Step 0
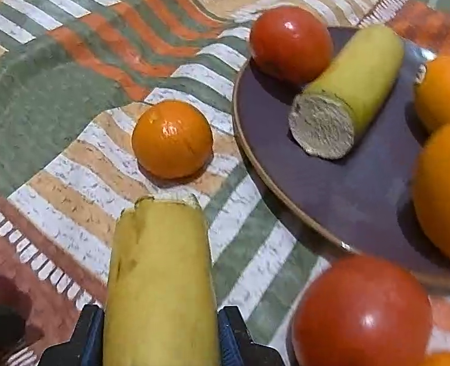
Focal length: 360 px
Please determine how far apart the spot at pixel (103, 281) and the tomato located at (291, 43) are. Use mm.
148

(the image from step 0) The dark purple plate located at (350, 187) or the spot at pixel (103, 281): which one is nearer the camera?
spot at pixel (103, 281)

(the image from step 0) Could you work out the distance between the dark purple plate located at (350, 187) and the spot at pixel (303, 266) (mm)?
49

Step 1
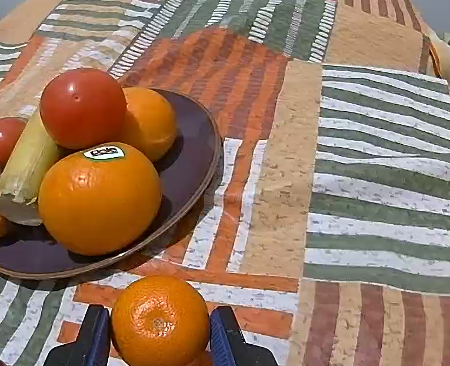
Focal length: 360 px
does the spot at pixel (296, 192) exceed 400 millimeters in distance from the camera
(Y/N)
N

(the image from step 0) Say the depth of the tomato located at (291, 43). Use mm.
181

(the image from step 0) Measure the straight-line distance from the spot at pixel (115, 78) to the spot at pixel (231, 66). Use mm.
73

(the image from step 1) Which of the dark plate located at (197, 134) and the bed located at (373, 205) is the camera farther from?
dark plate

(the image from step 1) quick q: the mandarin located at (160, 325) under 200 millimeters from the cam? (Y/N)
Y

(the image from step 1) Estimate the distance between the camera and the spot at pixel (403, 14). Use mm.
421

